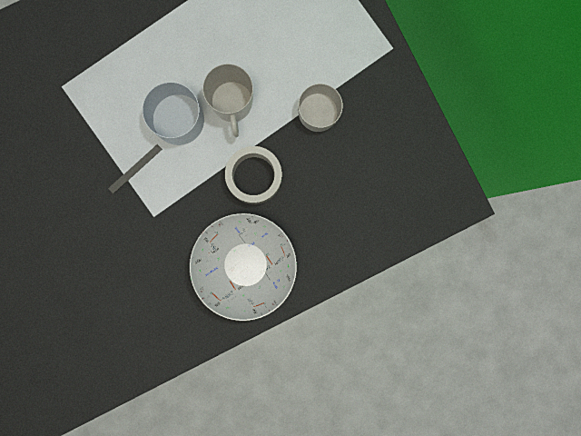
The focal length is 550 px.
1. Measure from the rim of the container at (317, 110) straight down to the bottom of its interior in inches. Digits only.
2
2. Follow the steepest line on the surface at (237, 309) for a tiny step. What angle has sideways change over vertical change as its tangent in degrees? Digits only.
32
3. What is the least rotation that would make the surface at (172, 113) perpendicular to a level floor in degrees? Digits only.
90
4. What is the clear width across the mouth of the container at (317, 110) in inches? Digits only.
3
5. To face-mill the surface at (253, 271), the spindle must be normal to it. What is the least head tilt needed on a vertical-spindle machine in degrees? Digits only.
0
